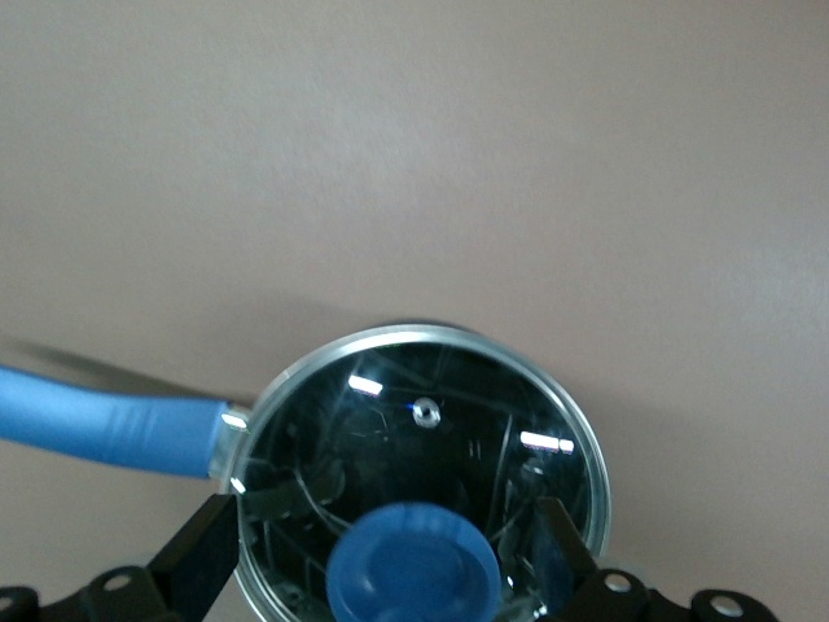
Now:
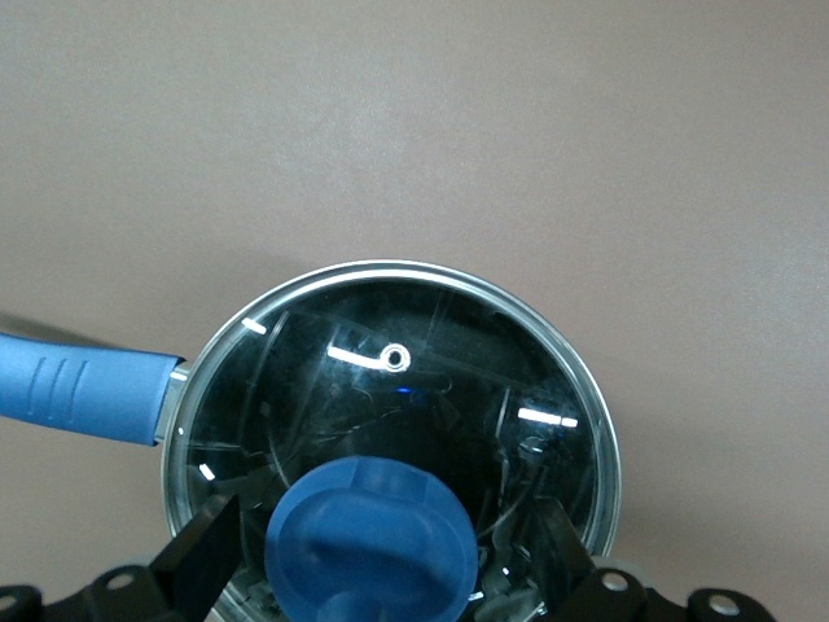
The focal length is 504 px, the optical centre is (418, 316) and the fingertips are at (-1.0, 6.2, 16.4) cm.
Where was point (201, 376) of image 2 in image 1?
[255, 426]
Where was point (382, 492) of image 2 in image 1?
[423, 534]
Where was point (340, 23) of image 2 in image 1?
[360, 89]
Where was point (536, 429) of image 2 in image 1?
[537, 452]
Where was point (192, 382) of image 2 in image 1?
[248, 432]
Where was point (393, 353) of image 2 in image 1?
[424, 408]
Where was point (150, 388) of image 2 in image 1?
[206, 430]
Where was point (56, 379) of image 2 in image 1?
[128, 426]
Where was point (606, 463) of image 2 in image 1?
[598, 483]
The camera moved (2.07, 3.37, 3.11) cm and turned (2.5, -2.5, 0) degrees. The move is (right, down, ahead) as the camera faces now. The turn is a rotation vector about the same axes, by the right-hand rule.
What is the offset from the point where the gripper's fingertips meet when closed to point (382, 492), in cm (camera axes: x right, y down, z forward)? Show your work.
In image 1: (423, 534)
Lens distortion: small
With the camera's turn undone = (423, 534) rotated by (-2.5, 2.5, 0) degrees = (445, 561)
Shift in y = 561 - 492 = 69 px
Pixels from centre = 561 - 316 = 245 px
Depth = (focal length * move down - pixels from centre * move ahead) / shift = (504 * 3.37 - 245 * 3.11) / 69 = (1698.48 - 761.95) / 69 = 936.53 / 69 = 13.6 cm
Right of the camera = (x - centre x) * depth / focal length = (382 - 418) * 13.6 / 504 = -1.0 cm
Down from the camera = (y - centre y) * depth / focal length = (492 - 316) * 13.6 / 504 = 4.7 cm
Offset = (right, down, depth) - fingertips = (-1.0, 4.7, 13.6) - (-1.0, 6.2, 16.4) = (0.0, -1.5, -2.8) cm
Between the fingers? maybe
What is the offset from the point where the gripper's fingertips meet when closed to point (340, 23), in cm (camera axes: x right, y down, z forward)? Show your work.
In image 1: (360, 89)
Lens distortion: small
With the camera's turn undone = (360, 89) rotated by (-2.5, 2.5, 0) degrees = (383, 116)
Shift in y = 116 - 23 = 93 px
Pixels from centre = 116 - 316 = -200 px
Depth = (focal length * move down - pixels from centre * move ahead) / shift = (504 * 3.37 - (-200) * 3.11) / 93 = (1698.48 - (-622)) / 93 = 2320.48 / 93 = 25.0 cm
Right of the camera = (x - centre x) * depth / focal length = (340 - 418) * 25.0 / 504 = -3.9 cm
Down from the camera = (y - centre y) * depth / focal length = (23 - 316) * 25.0 / 504 = -14.5 cm
Offset = (right, down, depth) - fingertips = (-3.9, -14.5, 25.0) - (-1.0, 6.2, 16.4) = (-2.9, -20.7, 8.6) cm
Between the fingers? no
